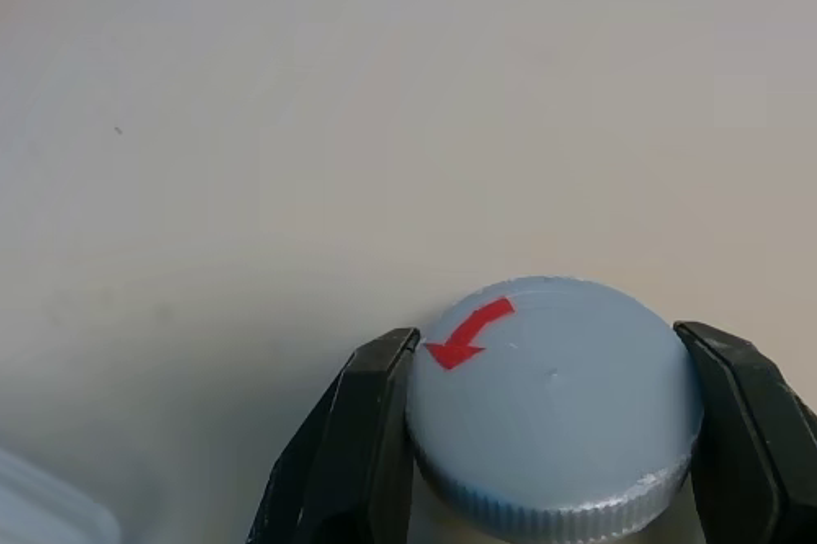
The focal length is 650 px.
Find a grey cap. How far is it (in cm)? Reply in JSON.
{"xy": [554, 401], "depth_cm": 10.3}
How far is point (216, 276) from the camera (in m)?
0.138
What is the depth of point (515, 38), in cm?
18.1
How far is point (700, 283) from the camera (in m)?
0.137
